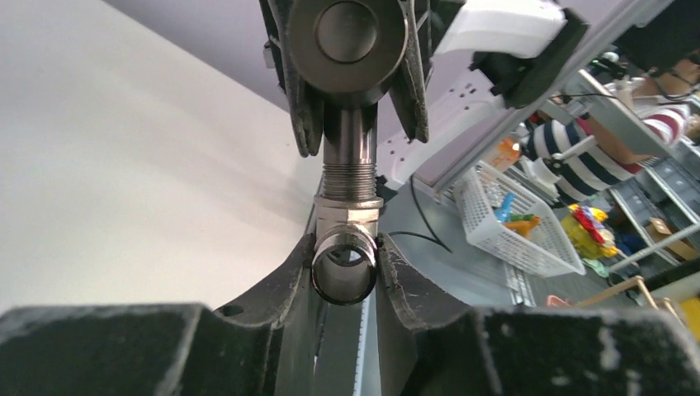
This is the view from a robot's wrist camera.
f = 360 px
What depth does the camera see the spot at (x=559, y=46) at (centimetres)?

40.5 cm.

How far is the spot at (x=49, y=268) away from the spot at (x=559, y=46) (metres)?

0.603 m.

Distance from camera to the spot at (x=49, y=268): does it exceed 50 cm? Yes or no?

No.

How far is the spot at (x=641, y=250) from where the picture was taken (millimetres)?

3578 mm.

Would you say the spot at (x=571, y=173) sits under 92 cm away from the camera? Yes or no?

No.

